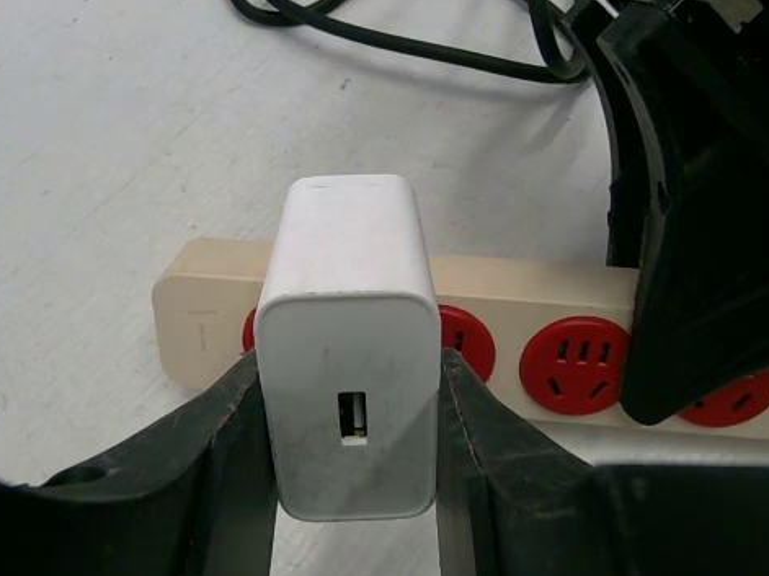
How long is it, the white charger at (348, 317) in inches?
approximately 2.9 inches
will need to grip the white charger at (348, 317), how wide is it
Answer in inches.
approximately 1.2 inches
